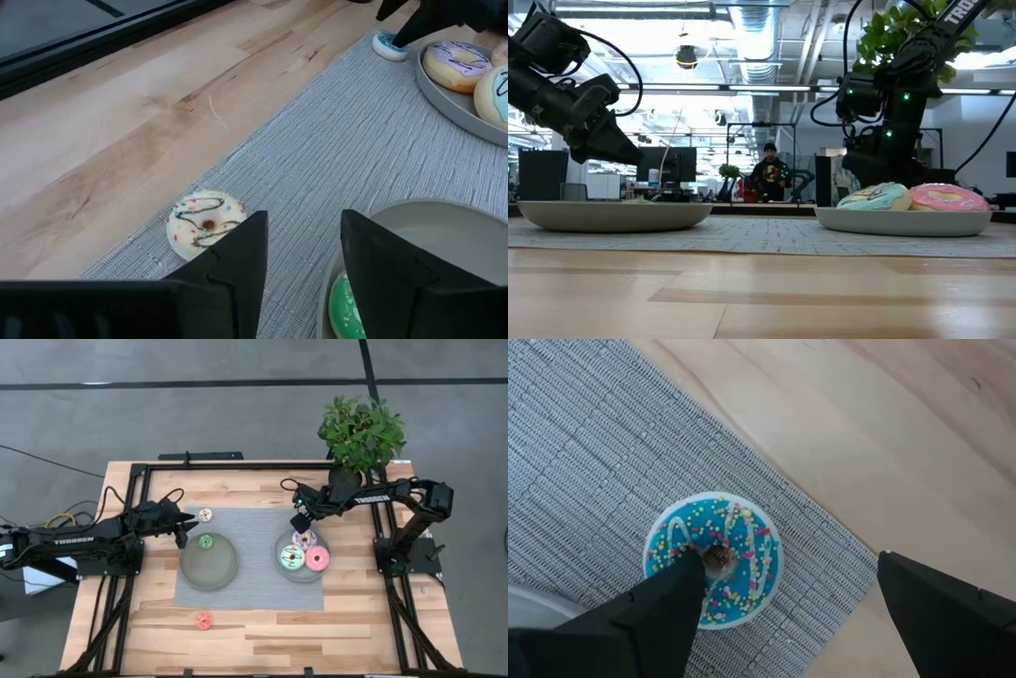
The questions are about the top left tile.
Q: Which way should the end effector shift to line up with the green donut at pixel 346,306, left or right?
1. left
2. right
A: 2
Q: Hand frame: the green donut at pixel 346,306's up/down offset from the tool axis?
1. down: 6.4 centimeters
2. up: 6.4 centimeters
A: 1
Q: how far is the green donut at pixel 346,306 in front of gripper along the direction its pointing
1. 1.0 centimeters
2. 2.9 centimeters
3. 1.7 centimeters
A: 2
